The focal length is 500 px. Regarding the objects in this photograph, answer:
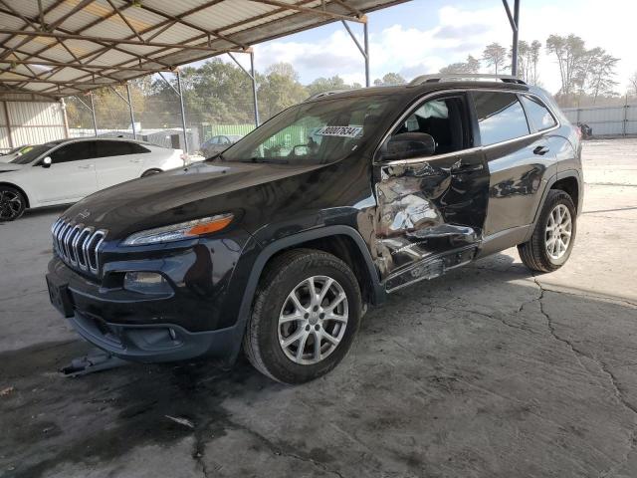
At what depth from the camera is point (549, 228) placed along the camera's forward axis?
4605mm

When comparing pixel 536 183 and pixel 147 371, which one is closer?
pixel 147 371

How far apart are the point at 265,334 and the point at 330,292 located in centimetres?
51

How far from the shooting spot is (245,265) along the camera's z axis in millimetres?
2523

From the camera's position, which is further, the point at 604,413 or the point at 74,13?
the point at 74,13

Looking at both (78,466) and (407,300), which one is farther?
(407,300)

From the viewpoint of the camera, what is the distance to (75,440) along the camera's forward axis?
8.14 feet

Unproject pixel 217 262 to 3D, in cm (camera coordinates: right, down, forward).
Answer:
(-50, 12, 246)

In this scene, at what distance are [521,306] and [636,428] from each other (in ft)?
5.47

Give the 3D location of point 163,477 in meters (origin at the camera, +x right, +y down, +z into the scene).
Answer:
(-0.68, 1.05, 2.18)

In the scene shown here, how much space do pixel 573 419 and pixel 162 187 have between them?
2.62 meters

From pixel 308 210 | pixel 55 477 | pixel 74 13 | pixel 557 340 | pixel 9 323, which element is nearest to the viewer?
pixel 55 477

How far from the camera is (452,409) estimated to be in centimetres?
261

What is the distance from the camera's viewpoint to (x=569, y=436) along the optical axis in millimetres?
2350

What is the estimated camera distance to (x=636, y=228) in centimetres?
642

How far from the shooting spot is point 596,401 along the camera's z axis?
2627mm

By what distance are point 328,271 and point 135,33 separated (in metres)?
13.7

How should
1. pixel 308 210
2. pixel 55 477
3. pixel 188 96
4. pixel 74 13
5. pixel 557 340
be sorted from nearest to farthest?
pixel 55 477
pixel 308 210
pixel 557 340
pixel 74 13
pixel 188 96

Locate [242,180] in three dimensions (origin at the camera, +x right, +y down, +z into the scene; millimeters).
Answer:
(-451, -345, 2936)

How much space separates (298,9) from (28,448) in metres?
10.4

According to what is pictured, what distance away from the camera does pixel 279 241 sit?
2639mm

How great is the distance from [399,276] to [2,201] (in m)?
8.85

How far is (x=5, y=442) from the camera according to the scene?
8.19 ft
